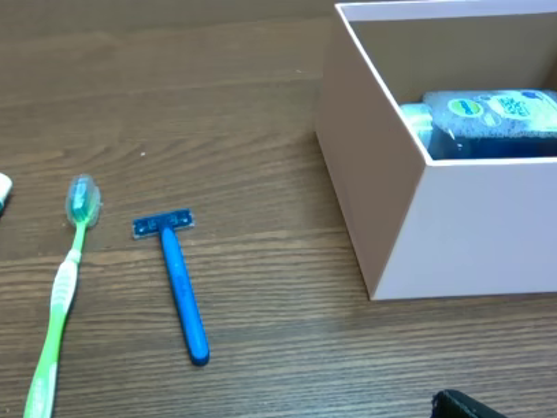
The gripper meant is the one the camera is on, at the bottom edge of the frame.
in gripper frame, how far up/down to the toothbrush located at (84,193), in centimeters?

Down by 2.9cm.

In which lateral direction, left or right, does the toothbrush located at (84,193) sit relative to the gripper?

Left.

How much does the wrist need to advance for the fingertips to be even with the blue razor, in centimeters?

Around 20.9cm.

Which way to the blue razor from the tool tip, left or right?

Left.

